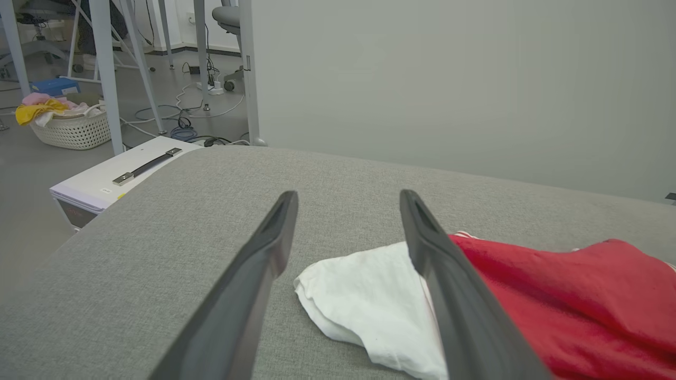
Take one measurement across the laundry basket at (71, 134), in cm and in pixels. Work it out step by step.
Real size ≈ 13.0 cm
Edges: (67, 116), (75, 149)
Size in the image = sqrt((75 - 67)^2 + (149 - 116)^2) = 34 px
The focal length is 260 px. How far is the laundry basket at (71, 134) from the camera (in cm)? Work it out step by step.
Depth = focal length * real size / size in the image = 260 * 13.0 / 34 = 99.4 cm
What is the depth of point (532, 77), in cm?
53.9
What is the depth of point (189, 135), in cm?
120.6
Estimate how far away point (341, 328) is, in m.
0.197
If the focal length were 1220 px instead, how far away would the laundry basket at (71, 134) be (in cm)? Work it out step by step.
Depth = focal length * real size / size in the image = 1220 * 13.0 / 34 = 466.5 cm
